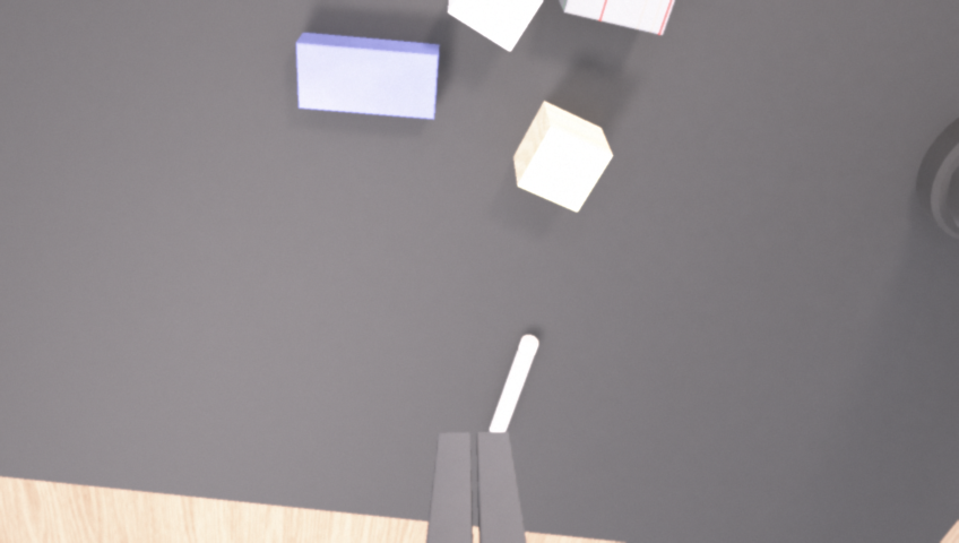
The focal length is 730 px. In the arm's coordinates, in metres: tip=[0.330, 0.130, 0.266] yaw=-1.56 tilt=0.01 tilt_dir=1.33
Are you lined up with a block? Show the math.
Block: at (366, 75)
Where the gripper would land: (467, 25)
Gap right in the image ≈ -0.054 m
Gap up in the image ≈ -0.019 m
Image right, in the arm's axes = (cos(yaw), sin(yaw)) = (cos(-1.56), sin(-1.56)) = (0.011, -1.000)
Image up, in the arm's axes = (-sin(yaw), cos(yaw)) = (1.000, 0.011)
Move = gap right × image right + gap up × image up = -0.054 × (0.011, -1.000) + (-0.019) × (1.000, 0.011) = (-0.020, 0.054) m
New position = tip + move = (0.330, 0.130) + (-0.020, 0.054) = (0.310, 0.184) m
Length of the move = √((-0.020)² + 0.054²) = 0.058 m
Lined up (within 0.02 m)? 0.058 ≥ 0.02, so no
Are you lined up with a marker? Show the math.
Marker: at (515, 384)
Where the gripper would land: (467, 25)
Gap right in the image ≈ 0.028 m
Gap up in the image ≈ -0.247 m
Image right, in the arm's axes = (cos(yaw), sin(yaw)) = (cos(-1.56), sin(-1.56)) = (0.011, -1.000)
Image up, in the arm's axes = (-sin(yaw), cos(yaw)) = (1.000, 0.011)
Move = gap right × image right + gap up × image up = 0.028 × (0.011, -1.000) + (-0.247) × (1.000, 0.011) = (-0.247, -0.031) m
New position = tip + move = (0.330, 0.130) + (-0.247, -0.031) = (0.083, 0.099) m
Length of the move = √((-0.247)² + (-0.031)²) = 0.249 m
Lined up (within 0.02 m)? 0.249 ≥ 0.02, so no
